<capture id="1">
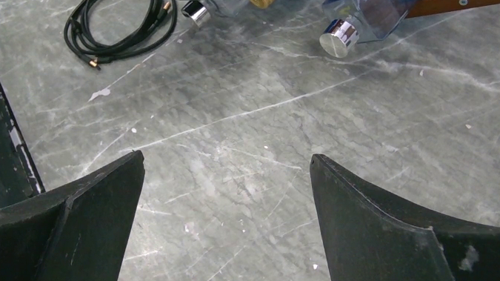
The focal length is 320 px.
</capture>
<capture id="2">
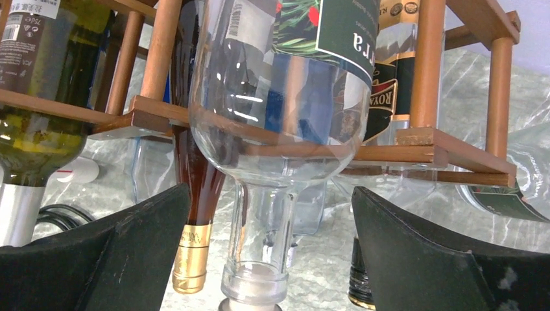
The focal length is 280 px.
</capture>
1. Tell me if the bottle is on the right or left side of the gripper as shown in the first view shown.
right
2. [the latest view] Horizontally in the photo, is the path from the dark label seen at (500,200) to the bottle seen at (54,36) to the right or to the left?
left
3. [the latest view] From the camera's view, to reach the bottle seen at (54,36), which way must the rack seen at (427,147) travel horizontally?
left
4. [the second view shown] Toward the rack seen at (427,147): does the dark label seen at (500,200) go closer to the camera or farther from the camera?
closer
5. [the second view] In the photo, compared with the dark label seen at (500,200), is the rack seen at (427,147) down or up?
up
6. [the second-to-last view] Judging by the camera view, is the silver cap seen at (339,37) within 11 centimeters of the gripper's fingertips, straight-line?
no
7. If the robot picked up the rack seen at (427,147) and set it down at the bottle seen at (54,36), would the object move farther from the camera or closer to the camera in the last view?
farther
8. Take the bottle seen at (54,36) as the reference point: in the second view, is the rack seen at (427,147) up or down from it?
down
